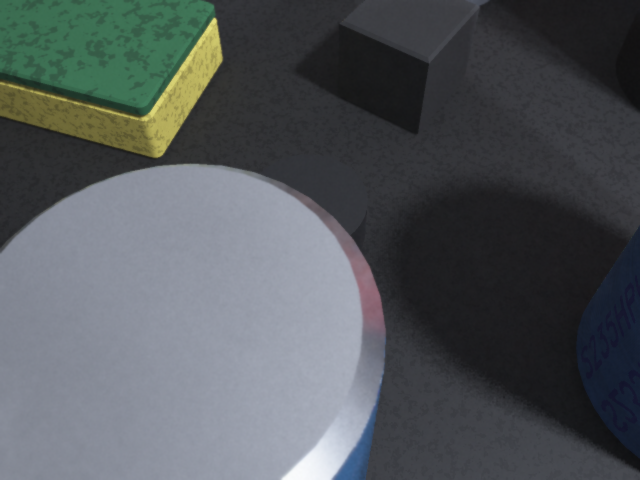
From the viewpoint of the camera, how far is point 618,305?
0.188 metres

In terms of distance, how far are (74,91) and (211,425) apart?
0.192m

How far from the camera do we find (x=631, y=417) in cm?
19.3

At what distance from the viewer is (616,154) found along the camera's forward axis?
276 mm

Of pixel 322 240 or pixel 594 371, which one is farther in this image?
pixel 594 371

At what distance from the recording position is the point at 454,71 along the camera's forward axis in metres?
0.282

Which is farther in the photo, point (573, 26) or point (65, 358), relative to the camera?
point (573, 26)

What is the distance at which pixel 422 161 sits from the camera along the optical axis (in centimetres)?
27.5

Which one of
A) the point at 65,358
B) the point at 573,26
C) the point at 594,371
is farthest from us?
the point at 573,26

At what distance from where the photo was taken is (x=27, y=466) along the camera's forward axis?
98 millimetres

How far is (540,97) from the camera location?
0.295 m

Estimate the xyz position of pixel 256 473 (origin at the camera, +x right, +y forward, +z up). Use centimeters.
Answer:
(-0.9, 9.7, -3.4)

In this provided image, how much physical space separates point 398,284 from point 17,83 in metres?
0.168

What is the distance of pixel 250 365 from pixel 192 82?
7.91 inches

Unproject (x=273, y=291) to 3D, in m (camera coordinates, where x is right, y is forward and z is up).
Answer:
(-0.008, 0.114, -0.009)

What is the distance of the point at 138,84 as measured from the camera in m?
0.257

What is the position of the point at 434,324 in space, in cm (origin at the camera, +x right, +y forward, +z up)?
(3.9, 23.3, -2.9)

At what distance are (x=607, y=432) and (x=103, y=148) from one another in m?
0.215

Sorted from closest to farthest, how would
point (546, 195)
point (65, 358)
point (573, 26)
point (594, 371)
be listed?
point (65, 358) < point (594, 371) < point (546, 195) < point (573, 26)

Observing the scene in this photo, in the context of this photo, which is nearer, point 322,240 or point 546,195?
point 322,240

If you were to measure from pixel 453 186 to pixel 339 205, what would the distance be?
5.5 centimetres

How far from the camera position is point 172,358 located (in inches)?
4.24
